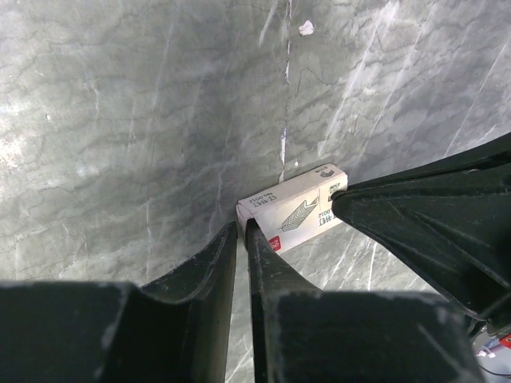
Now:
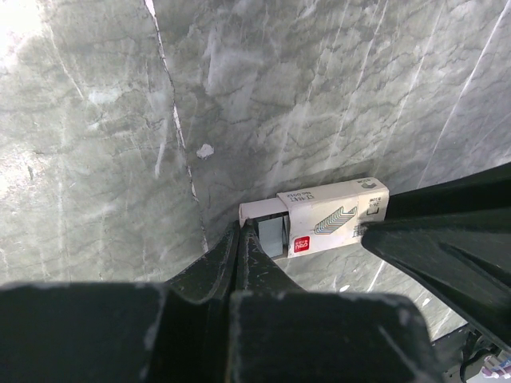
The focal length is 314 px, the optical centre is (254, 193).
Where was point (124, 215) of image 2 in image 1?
[221, 82]
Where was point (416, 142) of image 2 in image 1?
[469, 75]
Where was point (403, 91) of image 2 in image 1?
[471, 15]
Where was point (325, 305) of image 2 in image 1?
on the gripper
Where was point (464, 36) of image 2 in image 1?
out of view
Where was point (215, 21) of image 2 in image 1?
out of view
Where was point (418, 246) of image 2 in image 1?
moved
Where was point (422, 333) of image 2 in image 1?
on the gripper
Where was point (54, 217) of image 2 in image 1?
[156, 65]
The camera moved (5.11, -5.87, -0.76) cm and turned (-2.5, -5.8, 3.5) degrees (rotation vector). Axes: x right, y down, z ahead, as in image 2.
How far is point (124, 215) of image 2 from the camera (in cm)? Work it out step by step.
In image 1: (221, 82)
Lens distortion: small
With the camera's turn undone = (221, 82) rotated by (2.5, 5.8, -3.5) degrees = (245, 68)
Parallax in y = 68 - 215 = -147 px
Pixels from centre = 68 - 193 = -125 px
Depth = (focal length · move down - pixels from centre · move ahead) / parallax = (314 · (-5.87) - (-125) · (-0.76)) / (-147) = (-1843.18 - 95) / (-147) = -1938.18 / (-147) = 13.2 cm
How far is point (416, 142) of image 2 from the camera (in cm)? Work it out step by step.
In image 1: (469, 75)
Lens distortion: small
With the camera's turn undone = (469, 75) rotated by (2.5, 5.8, -3.5) degrees = (515, 34)
Parallax in y = 34 - 142 = -108 px
Pixels from centre = 34 - 193 = -159 px
Depth = (focal length · move down - pixels from centre · move ahead) / parallax = (314 · (-5.87) - (-159) · (-0.76)) / (-108) = (-1843.18 - 120.84) / (-108) = -1964.02 / (-108) = 18.2 cm
